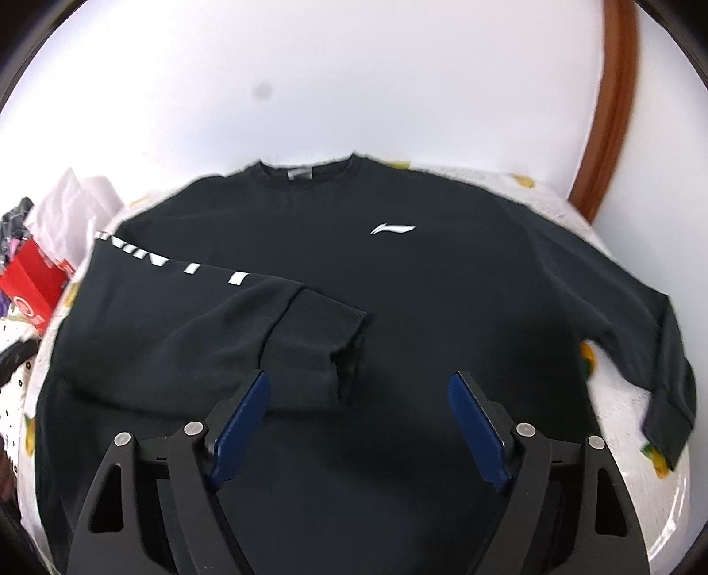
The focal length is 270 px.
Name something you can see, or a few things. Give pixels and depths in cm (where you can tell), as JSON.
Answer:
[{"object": "black sweatshirt", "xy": [398, 288], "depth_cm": 23.2}, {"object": "lemon-print cloth", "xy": [620, 398]}, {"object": "white wall", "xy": [354, 79], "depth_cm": 31.1}]

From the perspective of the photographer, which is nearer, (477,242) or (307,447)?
(307,447)

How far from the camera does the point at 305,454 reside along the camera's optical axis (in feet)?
0.491

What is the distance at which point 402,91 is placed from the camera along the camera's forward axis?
0.325 metres

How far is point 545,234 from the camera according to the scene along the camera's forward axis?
0.895 ft

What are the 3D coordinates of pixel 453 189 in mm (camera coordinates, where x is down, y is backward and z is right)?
(-153, -336, 129)

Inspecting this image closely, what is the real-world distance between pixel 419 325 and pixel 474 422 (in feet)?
0.414

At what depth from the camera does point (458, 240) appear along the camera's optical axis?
0.268 meters

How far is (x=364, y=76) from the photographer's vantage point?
30.7 centimetres

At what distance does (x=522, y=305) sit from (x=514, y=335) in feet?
0.111

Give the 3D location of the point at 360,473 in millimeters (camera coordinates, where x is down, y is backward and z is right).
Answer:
(104, -142, 1)

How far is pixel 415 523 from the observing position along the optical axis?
11.9 centimetres

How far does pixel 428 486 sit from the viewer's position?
0.134m

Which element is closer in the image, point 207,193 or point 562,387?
point 562,387

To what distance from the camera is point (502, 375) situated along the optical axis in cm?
17.6

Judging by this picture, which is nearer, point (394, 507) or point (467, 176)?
point (394, 507)

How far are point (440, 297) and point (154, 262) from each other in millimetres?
313

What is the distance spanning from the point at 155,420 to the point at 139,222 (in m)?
0.325
